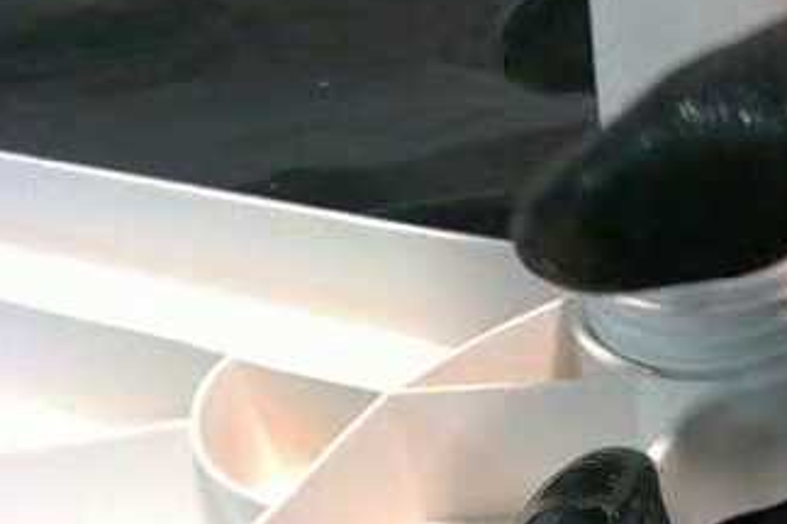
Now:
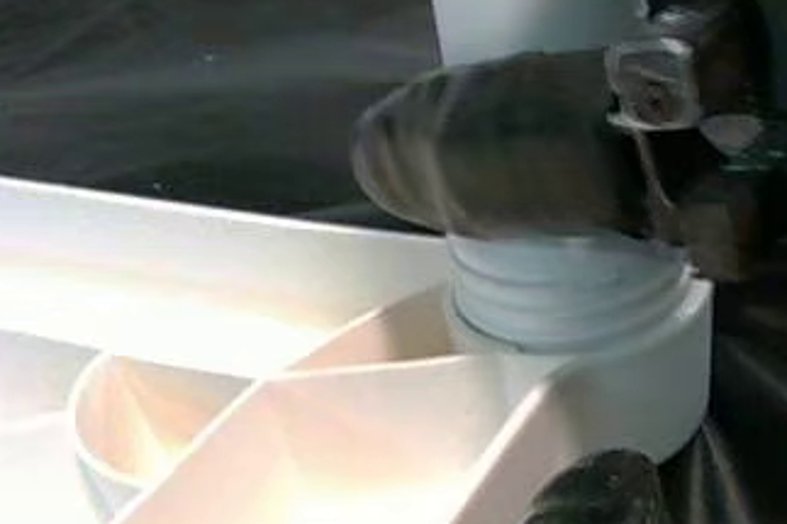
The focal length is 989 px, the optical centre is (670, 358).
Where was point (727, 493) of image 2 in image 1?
out of view
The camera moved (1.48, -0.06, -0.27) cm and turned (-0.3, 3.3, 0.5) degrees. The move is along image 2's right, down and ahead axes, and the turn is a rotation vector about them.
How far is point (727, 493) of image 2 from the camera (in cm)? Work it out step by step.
In image 1: out of view, so can't triangulate
Depth ≈ 17.9 cm
